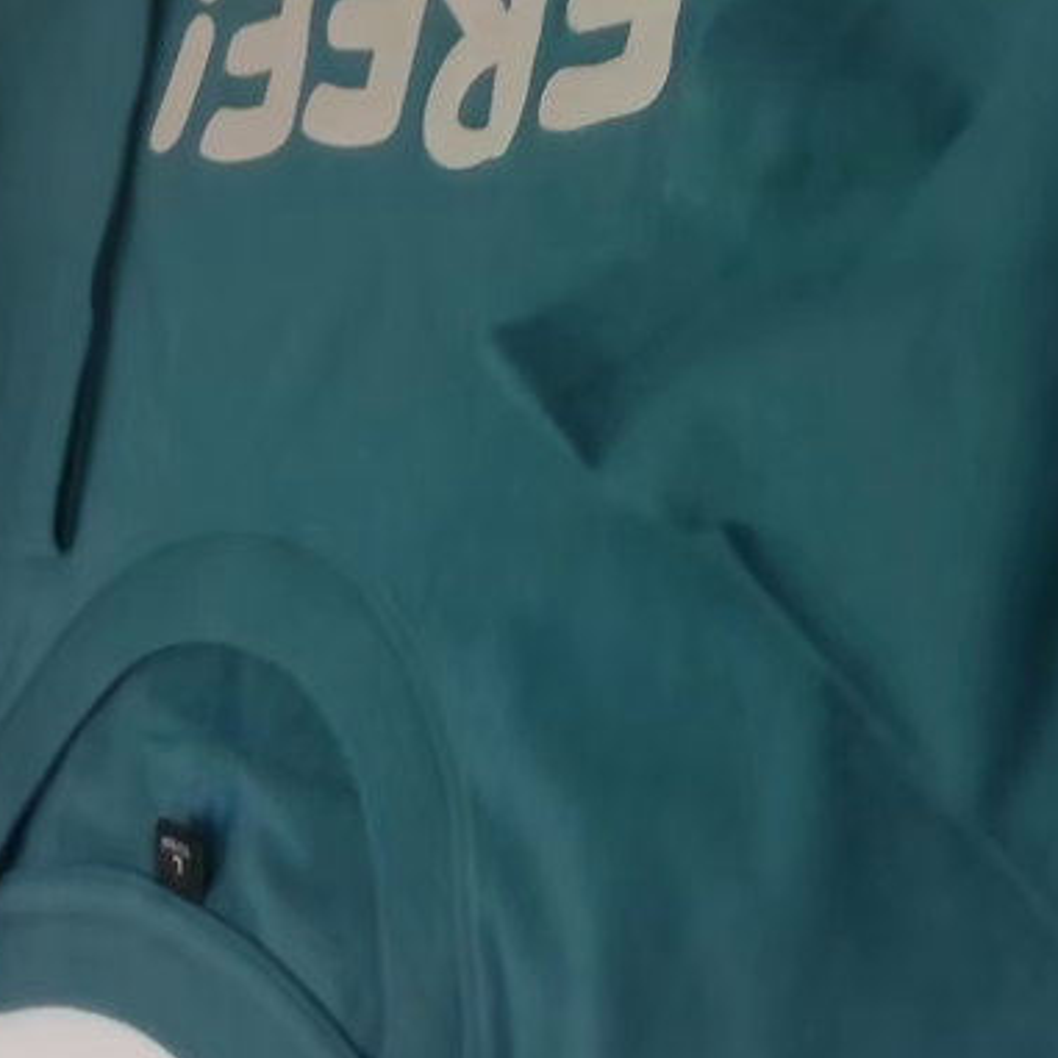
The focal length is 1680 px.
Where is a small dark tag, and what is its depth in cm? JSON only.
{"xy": [179, 856], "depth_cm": 34.4}
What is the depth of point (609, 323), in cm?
28.8
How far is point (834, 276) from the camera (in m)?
0.256
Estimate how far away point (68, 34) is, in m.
0.450
